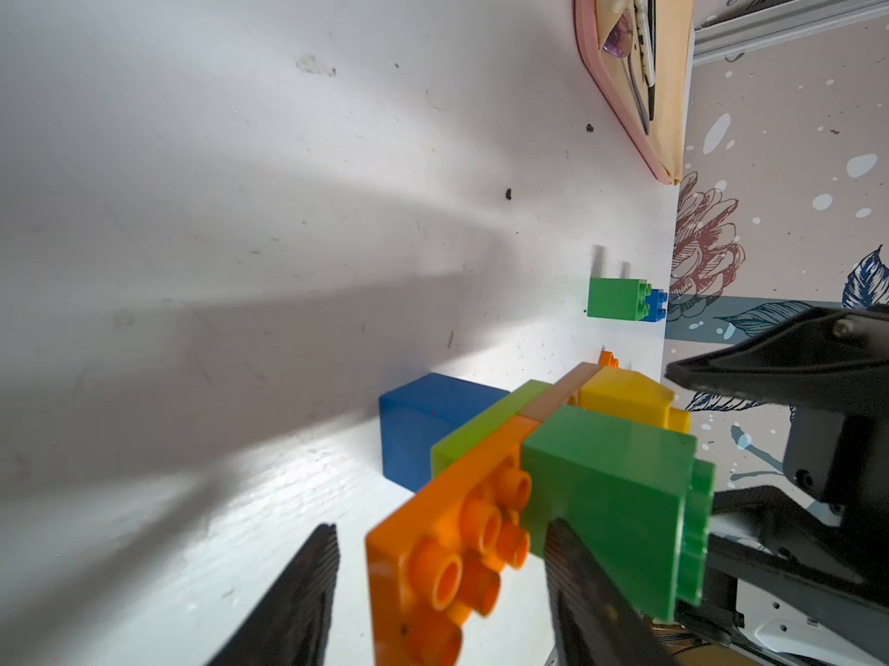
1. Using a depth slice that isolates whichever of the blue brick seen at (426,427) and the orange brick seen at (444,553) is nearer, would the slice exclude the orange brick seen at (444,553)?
No.
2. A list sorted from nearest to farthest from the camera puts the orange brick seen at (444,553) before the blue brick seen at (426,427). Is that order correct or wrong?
Correct.
